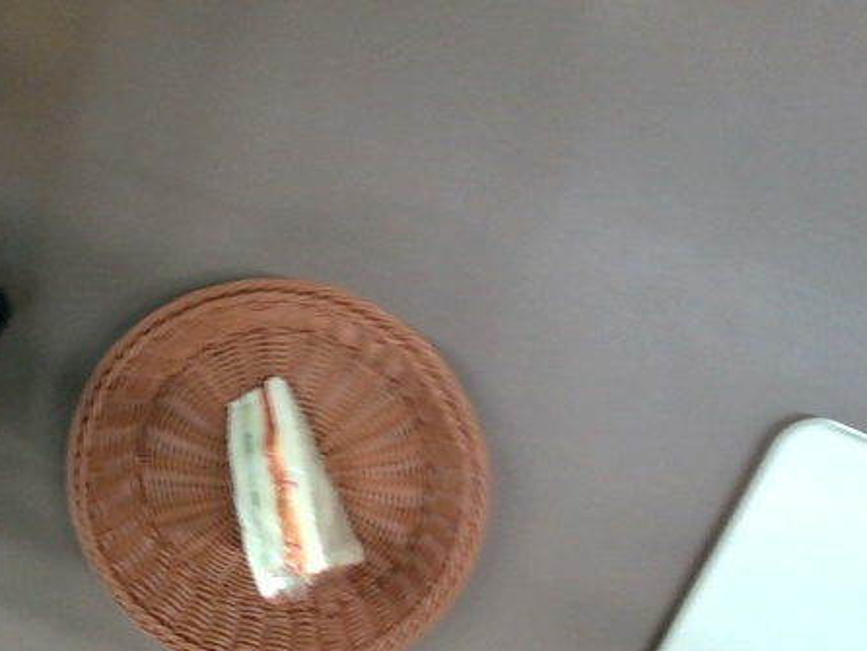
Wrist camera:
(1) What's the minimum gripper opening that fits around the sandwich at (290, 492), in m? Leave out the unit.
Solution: 0.065
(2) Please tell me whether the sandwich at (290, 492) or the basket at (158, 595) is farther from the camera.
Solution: basket
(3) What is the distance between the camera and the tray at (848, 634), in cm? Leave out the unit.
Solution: 58.8
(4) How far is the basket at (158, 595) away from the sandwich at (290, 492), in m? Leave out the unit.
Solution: 0.165
